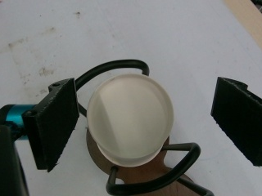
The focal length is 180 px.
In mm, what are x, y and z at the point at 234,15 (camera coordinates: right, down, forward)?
(192, -154, 328)

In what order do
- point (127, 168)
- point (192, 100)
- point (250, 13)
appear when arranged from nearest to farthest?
1. point (127, 168)
2. point (192, 100)
3. point (250, 13)

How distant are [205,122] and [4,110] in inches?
9.21

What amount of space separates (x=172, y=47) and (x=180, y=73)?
0.05 metres

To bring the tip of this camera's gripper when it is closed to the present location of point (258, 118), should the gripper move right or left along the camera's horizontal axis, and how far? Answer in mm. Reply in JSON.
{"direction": "right", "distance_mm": 46}

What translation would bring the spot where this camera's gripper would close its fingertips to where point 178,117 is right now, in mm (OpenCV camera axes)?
(58, 22, 136)

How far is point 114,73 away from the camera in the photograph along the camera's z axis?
0.27m

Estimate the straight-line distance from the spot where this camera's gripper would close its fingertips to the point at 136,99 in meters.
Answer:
0.008

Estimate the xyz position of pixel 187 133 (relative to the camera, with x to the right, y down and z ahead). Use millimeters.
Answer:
(77, 49, 243)

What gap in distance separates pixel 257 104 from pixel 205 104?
0.19 meters

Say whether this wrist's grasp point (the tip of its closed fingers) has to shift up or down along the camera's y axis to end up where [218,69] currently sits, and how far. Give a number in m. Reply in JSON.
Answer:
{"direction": "up", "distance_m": 0.051}

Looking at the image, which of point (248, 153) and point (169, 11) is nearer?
point (248, 153)

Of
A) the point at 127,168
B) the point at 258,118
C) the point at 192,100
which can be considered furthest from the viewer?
the point at 192,100

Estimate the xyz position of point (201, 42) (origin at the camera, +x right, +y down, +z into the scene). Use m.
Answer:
(0.115, -0.090, 0.288)

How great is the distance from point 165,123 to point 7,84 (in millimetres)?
250

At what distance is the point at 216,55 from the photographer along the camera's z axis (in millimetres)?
281

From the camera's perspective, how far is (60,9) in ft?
0.98

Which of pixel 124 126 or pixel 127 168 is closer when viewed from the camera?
pixel 124 126

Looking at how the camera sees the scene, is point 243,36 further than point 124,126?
Yes

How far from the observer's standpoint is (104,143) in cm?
10.4

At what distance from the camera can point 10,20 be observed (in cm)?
28.9

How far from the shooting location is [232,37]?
0.29 meters

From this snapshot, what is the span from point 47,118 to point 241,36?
32.9 cm

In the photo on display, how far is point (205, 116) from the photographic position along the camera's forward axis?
250mm

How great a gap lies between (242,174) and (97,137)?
221 millimetres

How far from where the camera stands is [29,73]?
26.2cm

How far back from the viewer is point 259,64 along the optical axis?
278 millimetres
